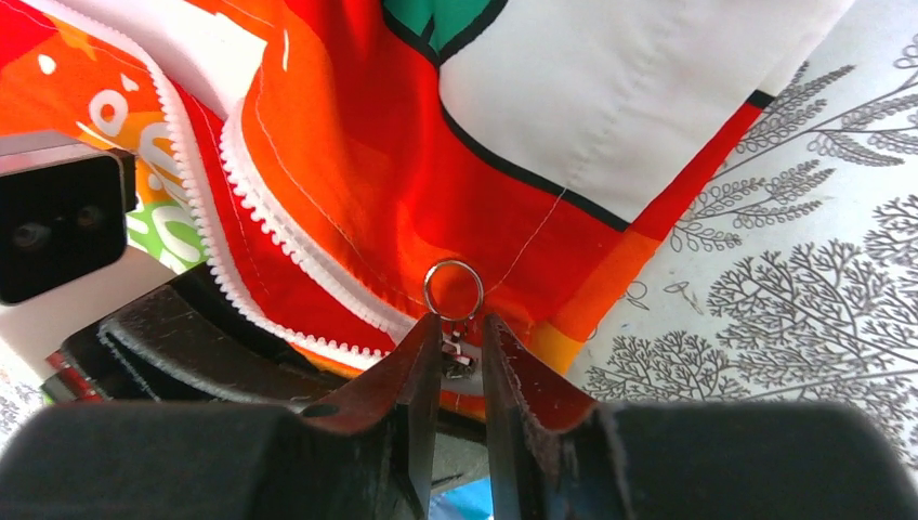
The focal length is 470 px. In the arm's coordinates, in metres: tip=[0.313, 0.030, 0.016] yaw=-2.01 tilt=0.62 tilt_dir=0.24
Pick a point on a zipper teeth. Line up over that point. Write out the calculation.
Zipper teeth: at (342, 352)
Where the gripper would land: (460, 322)
Gap right in the picture ≈ -0.032 m
Gap up in the picture ≈ -0.009 m
Picture right, in the arm's axes = (cos(yaw), sin(yaw)) = (cos(-2.01), sin(-2.01)) = (-0.425, -0.905)
Picture up, in the arm's axes = (-sin(yaw), cos(yaw)) = (0.905, -0.425)
Move = gap right · picture right + gap up · picture up = -0.032 · (-0.425, -0.905) + (-0.009) · (0.905, -0.425) = (0.005, 0.033) m
Target = tip + move = (0.313, 0.030) + (0.005, 0.033) = (0.318, 0.063) m
Distance to move = √(0.005² + 0.033²) = 0.033 m
Lined up already (within 0.02 m)? 0.033 ≥ 0.02, so no
